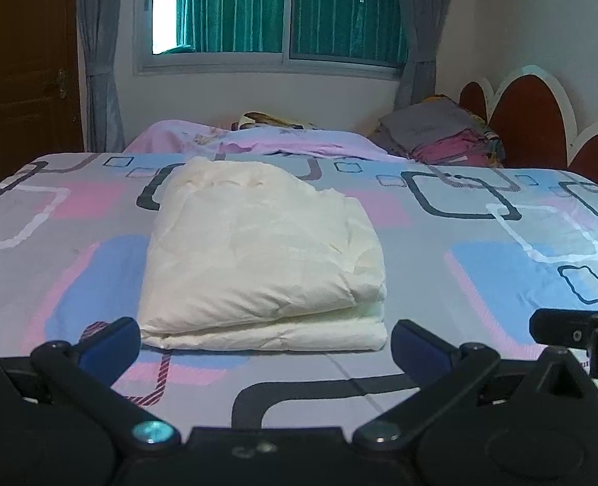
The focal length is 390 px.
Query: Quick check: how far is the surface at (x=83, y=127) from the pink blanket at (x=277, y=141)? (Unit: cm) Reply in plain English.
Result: In the real scene, the surface at (x=83, y=127) and the pink blanket at (x=277, y=141) are separated by 145.2 cm, point to point.
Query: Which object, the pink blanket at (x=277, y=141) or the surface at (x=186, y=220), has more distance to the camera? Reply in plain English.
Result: Of the pair the pink blanket at (x=277, y=141) and the surface at (x=186, y=220), the one farther out is the pink blanket at (x=277, y=141).
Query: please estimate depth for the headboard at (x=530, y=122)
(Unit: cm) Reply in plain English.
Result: The depth of the headboard at (x=530, y=122) is 156.9 cm.
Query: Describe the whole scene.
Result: A black gripper with two fingers is held over a bed covered in a patterned sheet of grey, blue and pink. A cream, puffy fabric item lies in the middle of the bed, with more bedding or cloth piled behind it. In the background are a window with teal and grey curtains, a brown door and a scalloped headboard.
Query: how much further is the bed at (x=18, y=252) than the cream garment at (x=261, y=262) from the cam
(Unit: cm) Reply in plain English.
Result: The difference in camera distance, the bed at (x=18, y=252) minus the cream garment at (x=261, y=262), is 6.8 cm.
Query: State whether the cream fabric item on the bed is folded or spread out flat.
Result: Folded
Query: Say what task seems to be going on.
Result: Folding a puffy fabric item
